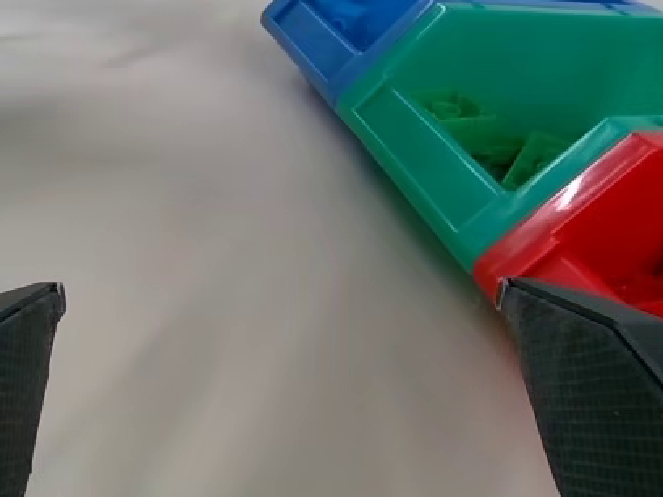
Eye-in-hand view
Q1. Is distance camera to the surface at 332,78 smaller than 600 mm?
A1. yep

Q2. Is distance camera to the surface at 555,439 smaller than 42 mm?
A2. nope

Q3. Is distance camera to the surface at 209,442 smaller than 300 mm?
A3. yep

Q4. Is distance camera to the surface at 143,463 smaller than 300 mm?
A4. yep

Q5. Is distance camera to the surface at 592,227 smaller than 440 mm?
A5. yep

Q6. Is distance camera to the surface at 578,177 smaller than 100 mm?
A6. nope

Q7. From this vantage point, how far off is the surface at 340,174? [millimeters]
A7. It's roughly 304 mm from the lens.

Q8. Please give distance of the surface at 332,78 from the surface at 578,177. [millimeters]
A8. Roughly 138 mm.

